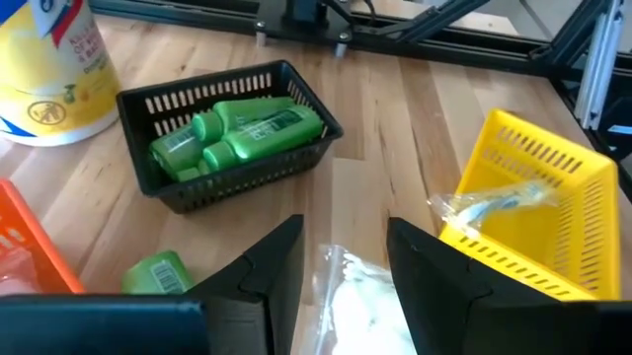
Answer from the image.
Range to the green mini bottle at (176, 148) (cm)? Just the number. 25.7
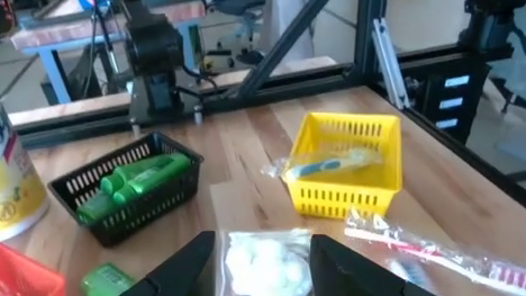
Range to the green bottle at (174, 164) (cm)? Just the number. 42.1
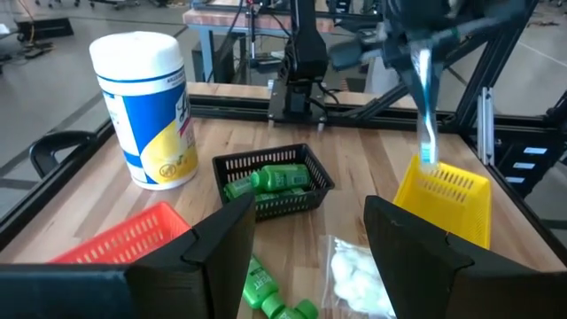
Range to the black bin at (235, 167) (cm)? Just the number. 44.8
